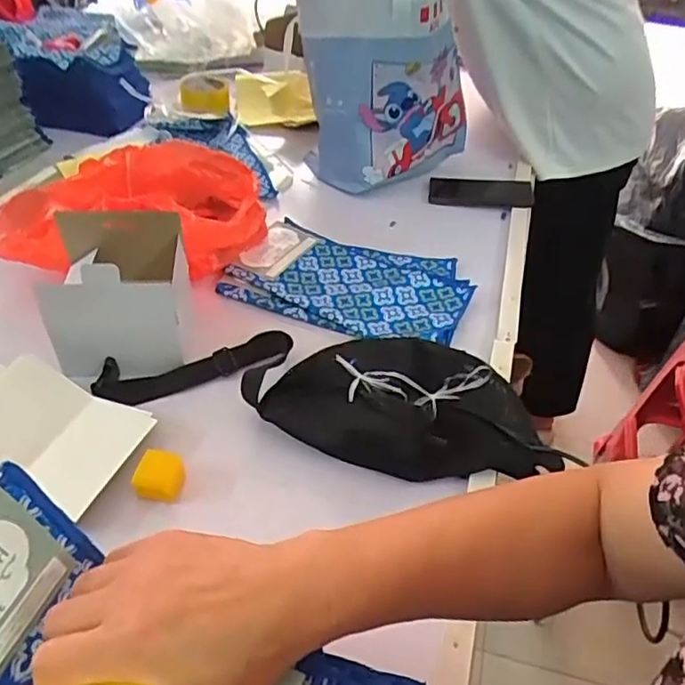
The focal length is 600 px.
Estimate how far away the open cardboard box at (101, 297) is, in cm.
65.6
